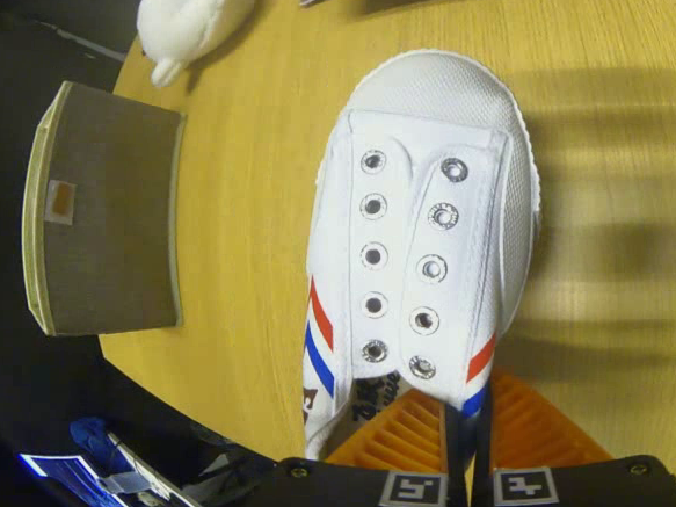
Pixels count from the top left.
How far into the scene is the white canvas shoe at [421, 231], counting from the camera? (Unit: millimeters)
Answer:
It's roughly 109 millimeters from the lens.
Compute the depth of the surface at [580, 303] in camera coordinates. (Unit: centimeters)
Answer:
The depth is 17.7 centimeters.
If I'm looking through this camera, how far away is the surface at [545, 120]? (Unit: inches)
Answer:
7.2 inches.
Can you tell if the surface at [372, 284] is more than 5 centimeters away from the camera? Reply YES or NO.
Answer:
YES
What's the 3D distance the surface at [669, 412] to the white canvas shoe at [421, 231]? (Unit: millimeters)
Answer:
Somewhere around 205 millimeters.
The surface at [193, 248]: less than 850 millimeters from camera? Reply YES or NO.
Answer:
YES
